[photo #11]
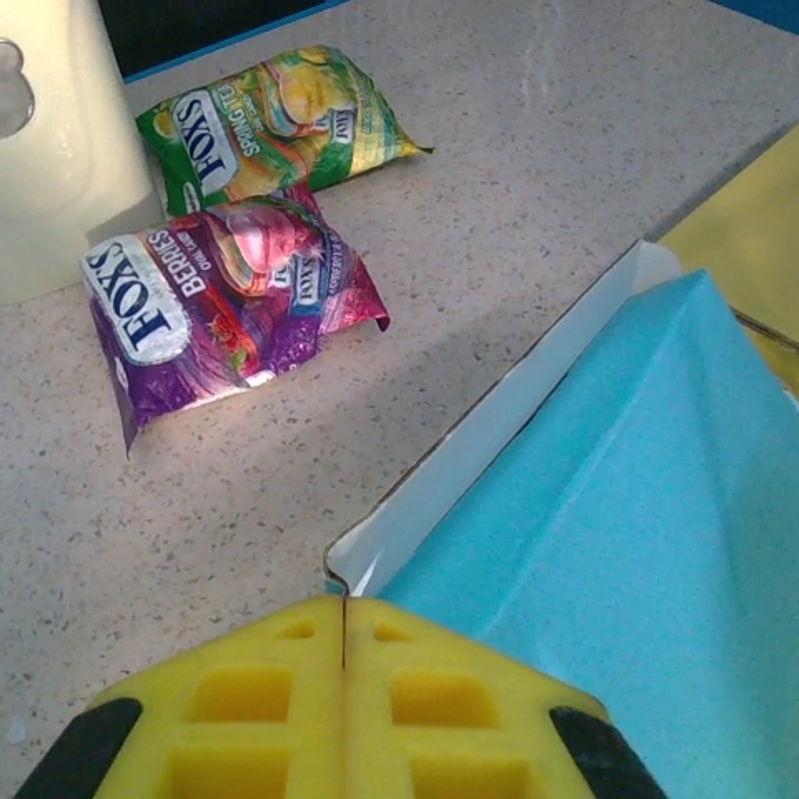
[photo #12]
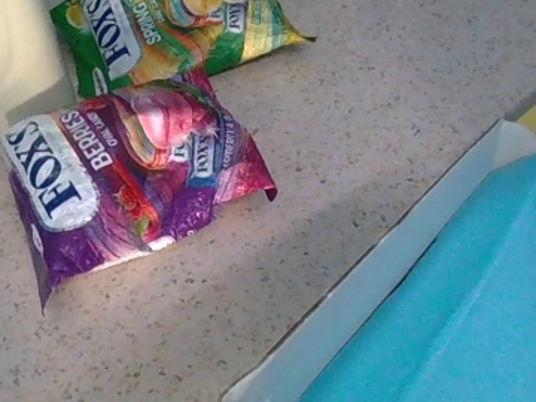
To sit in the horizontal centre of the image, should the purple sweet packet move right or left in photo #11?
Right.
